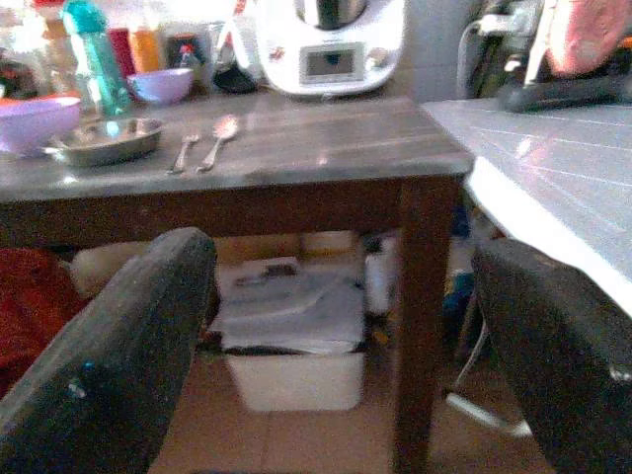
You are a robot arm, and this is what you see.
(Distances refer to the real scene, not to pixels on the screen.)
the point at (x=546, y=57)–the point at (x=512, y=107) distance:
15.4cm
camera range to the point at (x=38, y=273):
79.8cm
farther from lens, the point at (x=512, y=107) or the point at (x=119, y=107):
the point at (x=119, y=107)
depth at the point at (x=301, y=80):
75.2cm
